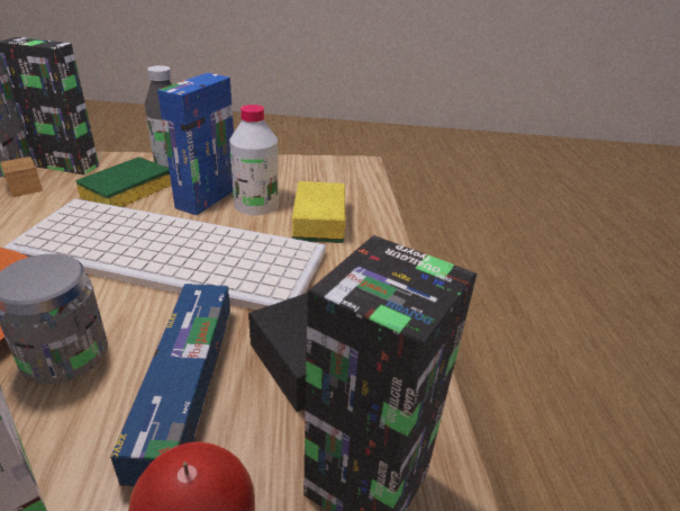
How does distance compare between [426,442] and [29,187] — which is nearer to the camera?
[426,442]

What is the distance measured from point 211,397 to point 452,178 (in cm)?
218.0

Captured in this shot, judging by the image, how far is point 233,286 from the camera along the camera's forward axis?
0.553 meters

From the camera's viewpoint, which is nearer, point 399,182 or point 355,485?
point 355,485

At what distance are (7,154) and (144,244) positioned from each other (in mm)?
322

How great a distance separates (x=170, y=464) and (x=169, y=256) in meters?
0.319

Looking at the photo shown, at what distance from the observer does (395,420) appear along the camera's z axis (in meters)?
0.282

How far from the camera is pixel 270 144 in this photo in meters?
0.669

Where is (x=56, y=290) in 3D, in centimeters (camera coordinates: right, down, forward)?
(-22.8, 2.8, 41.1)

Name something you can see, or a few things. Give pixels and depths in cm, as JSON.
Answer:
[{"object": "sponge", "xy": [124, 182], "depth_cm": 71.4}, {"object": "box", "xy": [174, 382], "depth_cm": 41.5}, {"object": "block", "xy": [21, 177], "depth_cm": 71.4}]

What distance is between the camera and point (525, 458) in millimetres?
1217

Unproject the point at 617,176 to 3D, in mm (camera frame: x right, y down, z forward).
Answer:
(1386, -396, 2590)

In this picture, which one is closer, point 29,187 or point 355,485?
point 355,485

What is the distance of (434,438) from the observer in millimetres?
369

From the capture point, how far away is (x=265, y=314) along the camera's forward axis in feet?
1.574

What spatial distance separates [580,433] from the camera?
1285 mm

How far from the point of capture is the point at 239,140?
0.662 metres

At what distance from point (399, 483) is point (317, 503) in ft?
0.298
